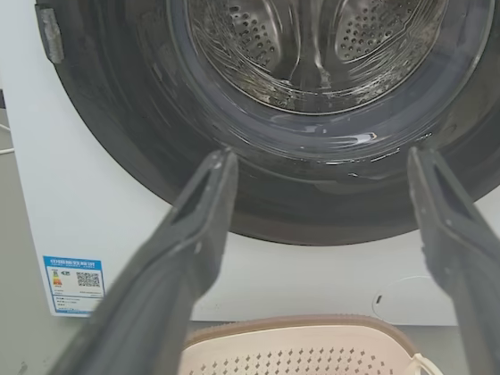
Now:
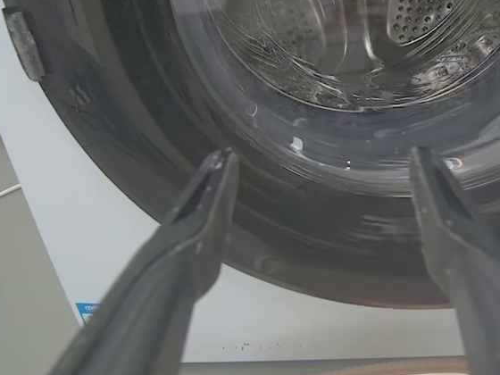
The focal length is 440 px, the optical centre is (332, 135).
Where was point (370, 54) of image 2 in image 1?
[318, 66]
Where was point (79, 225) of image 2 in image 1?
[61, 185]
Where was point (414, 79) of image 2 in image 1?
[353, 88]
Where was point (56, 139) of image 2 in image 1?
[55, 111]
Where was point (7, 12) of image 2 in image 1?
[39, 6]
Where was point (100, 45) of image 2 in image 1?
[109, 41]
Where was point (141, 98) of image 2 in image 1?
[135, 85]
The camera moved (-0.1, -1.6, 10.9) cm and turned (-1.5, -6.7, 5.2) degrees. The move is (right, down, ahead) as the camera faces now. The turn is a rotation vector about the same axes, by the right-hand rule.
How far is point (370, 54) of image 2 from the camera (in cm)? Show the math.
Same point in image 1: (318, 66)
Lens distortion: small
Corrected for the turn = (318, 66) rotated by (1.5, 6.7, -5.2) degrees = (363, 53)
Parallax in x = 363 - 370 = -7 px, too small to triangulate
Depth by eye: about 39.3 cm
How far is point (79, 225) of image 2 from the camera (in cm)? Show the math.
Same point in image 1: (61, 185)
Lens distortion: small
Corrected for the turn = (61, 185) rotated by (1.5, 6.7, -5.2) degrees = (133, 191)
Parallax in x = 133 - 79 = 54 px
Pixels from centre = 133 - 332 = -199 px
Depth = (focal length * move right - pixels from centre * move ahead) / parallax = (440 * (-0.1) - (-199) * 10.9) / 54 = (-44 - (-2169.1)) / 54 = 2125.1 / 54 = 39.4 cm
